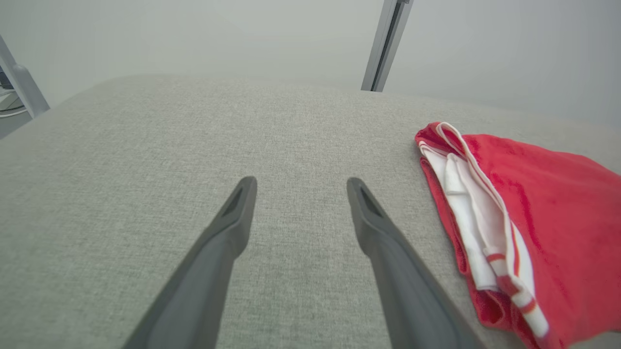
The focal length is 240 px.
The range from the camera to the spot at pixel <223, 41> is 0.60 meters.
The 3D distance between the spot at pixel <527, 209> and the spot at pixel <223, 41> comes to 0.67 meters.
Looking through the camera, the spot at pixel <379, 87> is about 0.69 meters away.
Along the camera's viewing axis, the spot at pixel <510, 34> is 0.57 meters out.
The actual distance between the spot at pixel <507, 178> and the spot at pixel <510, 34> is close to 0.61 meters.
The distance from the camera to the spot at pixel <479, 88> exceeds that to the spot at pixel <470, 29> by 0.09 meters.
